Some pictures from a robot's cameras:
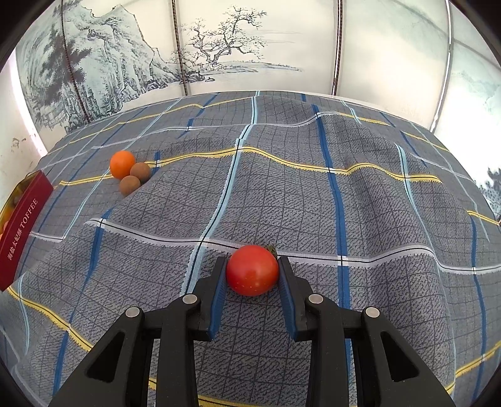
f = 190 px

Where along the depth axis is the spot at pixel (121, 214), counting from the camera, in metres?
0.143 metres.
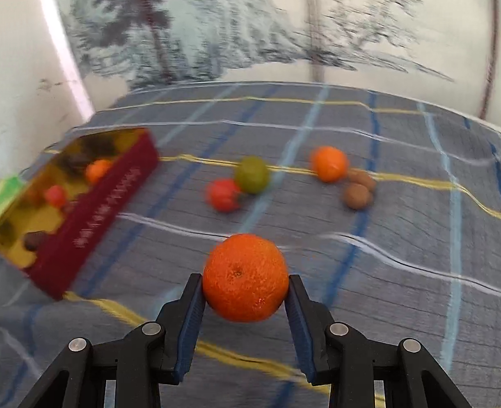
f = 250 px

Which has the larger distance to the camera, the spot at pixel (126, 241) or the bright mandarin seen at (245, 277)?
The spot at pixel (126, 241).
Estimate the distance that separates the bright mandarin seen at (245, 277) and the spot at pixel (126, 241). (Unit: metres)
0.176 metres.
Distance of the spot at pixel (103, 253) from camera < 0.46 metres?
Yes.
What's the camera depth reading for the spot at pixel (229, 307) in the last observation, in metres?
0.100 metres.
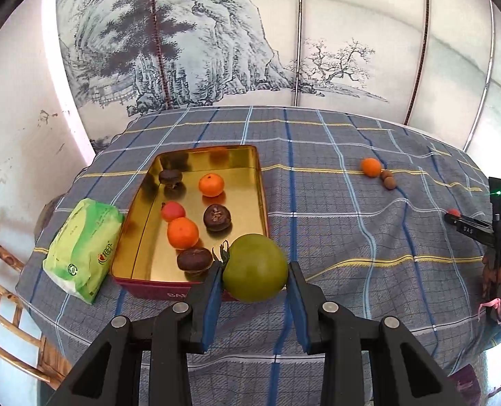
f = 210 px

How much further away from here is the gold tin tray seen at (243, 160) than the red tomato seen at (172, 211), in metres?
0.092 metres.
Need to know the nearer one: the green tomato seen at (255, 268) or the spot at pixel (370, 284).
The green tomato seen at (255, 268).
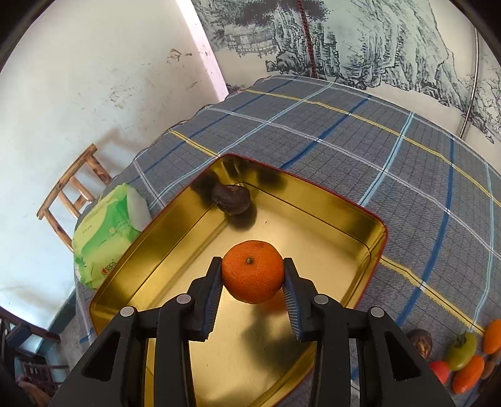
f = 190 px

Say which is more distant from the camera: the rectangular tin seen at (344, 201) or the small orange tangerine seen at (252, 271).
The rectangular tin.
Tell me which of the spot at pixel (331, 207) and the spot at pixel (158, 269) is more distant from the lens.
The spot at pixel (158, 269).
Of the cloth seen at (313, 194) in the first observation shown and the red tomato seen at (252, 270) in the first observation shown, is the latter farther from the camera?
No.
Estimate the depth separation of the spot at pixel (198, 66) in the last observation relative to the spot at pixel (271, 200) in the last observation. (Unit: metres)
0.514 metres.
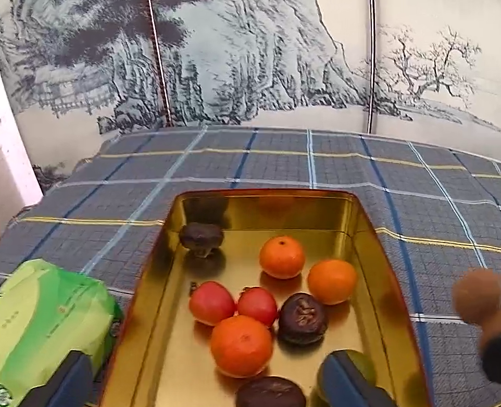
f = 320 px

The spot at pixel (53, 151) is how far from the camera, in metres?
0.826 metres.
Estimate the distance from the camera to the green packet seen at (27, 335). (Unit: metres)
0.150 metres.
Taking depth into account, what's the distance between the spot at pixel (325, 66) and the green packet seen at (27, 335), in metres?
0.737 metres.
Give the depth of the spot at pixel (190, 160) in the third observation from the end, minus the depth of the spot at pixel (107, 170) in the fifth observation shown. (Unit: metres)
-0.146 metres.
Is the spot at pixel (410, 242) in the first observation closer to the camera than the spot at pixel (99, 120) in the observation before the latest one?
Yes.
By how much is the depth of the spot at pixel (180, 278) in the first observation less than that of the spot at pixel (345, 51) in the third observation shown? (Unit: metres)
0.428 metres.
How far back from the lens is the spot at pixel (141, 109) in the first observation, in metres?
0.417 metres.
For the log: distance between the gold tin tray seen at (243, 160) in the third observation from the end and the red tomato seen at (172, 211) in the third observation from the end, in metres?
0.157 metres.
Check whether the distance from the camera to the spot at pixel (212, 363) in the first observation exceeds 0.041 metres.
Yes.
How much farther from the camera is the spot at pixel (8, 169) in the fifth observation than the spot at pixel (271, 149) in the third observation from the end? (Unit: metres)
0.406 metres.
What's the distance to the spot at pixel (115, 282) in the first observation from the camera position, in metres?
0.119 metres.
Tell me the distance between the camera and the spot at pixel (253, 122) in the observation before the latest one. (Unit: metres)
0.322 metres.
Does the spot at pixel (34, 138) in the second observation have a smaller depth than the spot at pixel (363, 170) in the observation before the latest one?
No.
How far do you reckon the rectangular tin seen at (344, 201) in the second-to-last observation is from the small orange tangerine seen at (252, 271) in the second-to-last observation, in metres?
0.087 metres.
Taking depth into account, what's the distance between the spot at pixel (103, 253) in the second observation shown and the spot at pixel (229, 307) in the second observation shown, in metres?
0.185 metres.
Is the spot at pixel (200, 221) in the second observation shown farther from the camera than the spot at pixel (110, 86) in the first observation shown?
No.
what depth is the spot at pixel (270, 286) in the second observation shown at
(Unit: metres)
0.102 metres.
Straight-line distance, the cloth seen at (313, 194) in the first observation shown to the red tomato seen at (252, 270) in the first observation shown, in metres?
0.102 metres.
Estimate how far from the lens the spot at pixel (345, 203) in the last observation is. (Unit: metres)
0.307 metres.
